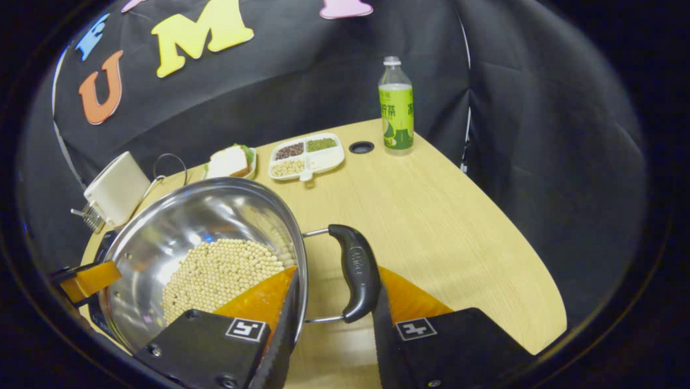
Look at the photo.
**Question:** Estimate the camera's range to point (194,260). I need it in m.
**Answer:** Approx. 0.213 m

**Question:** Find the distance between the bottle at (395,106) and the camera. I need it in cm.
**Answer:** Approx. 32.8 cm

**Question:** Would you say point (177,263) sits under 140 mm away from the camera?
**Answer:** No

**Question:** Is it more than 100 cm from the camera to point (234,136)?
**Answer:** No

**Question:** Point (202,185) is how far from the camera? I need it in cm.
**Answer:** Approx. 22.5 cm

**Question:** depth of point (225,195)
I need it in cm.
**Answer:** Approx. 22.5 cm

